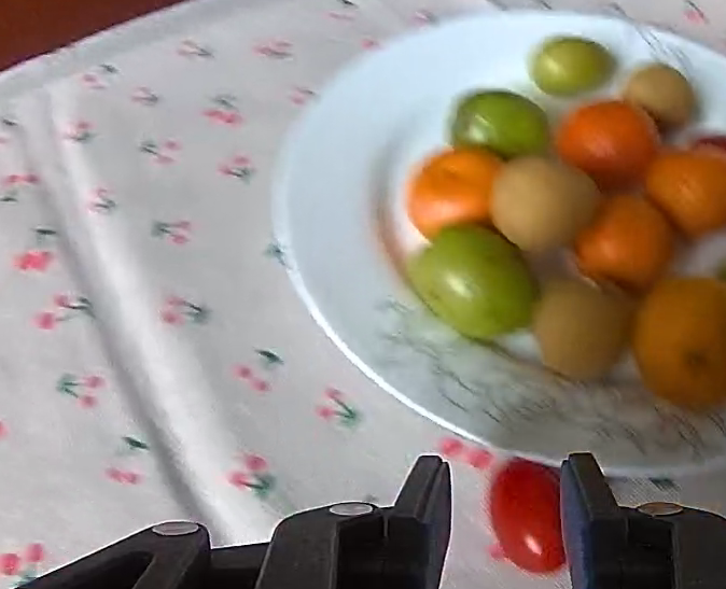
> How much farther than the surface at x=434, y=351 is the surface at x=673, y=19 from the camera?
approx. 129 millimetres
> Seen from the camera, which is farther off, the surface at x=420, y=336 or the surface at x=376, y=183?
the surface at x=376, y=183
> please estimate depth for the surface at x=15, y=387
approx. 223 millimetres
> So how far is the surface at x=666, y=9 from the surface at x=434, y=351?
approx. 237 millimetres
